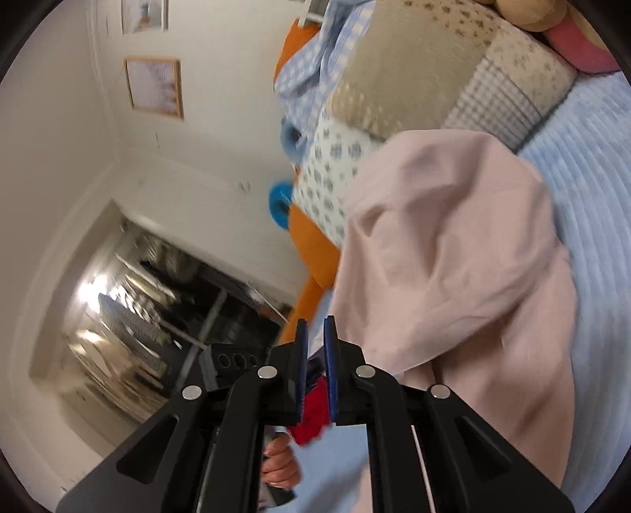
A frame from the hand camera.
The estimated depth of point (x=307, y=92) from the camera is 1.9 feet.
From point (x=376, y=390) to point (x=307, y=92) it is 2.4 feet.
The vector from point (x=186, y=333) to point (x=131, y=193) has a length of 5.7 feet.
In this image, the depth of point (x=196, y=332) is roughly 8.4 feet.
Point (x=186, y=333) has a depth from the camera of 8.3 feet.
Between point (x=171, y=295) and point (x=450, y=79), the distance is 8.3 feet.
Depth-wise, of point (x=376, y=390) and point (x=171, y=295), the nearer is point (x=376, y=390).
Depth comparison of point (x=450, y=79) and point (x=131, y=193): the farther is point (x=131, y=193).
